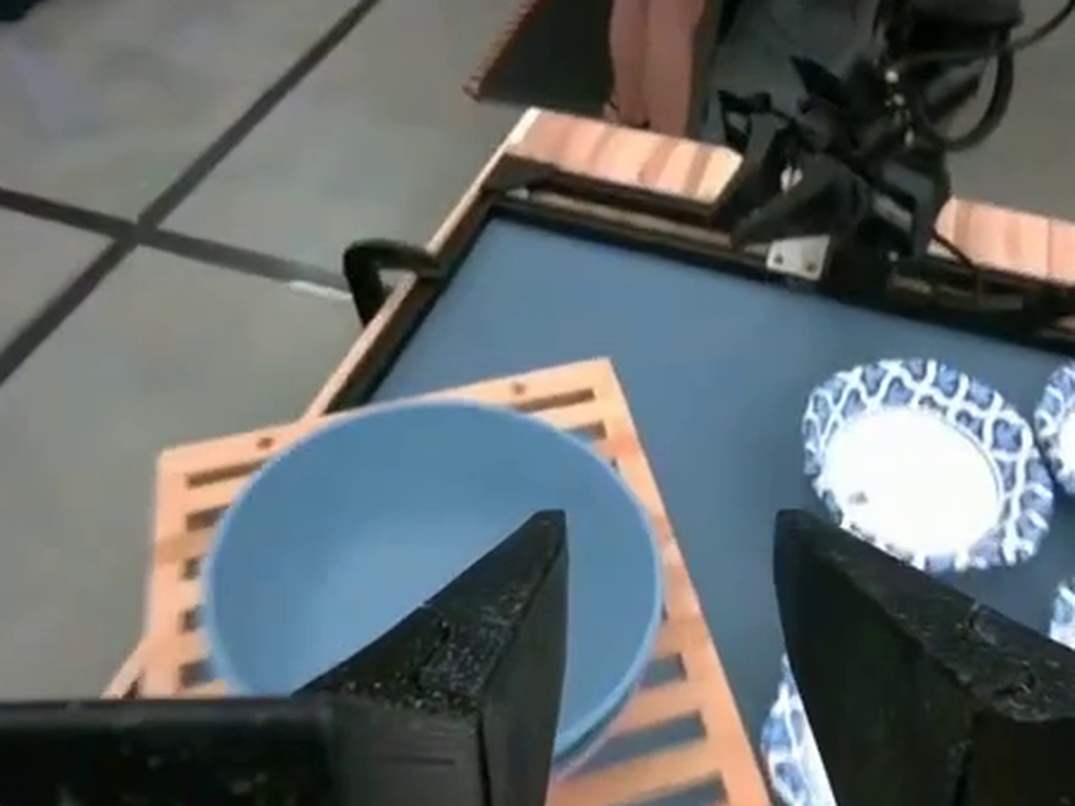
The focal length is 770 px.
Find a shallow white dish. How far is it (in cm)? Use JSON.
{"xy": [923, 462], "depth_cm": 61.2}
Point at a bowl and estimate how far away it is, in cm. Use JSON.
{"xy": [374, 509], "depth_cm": 32.6}
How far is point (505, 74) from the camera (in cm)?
229.8
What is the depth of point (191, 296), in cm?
177.8
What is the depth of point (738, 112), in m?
0.568
